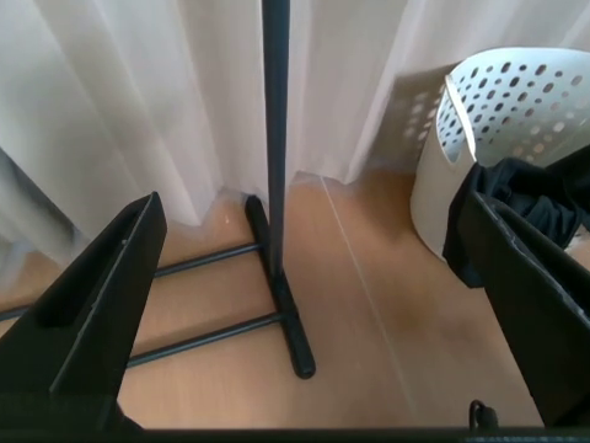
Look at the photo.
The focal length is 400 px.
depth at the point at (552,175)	60.4 cm
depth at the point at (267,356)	78.3 cm
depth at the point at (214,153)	80.7 cm
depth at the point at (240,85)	62.3 cm
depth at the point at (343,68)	68.6 cm
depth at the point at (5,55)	47.3 cm
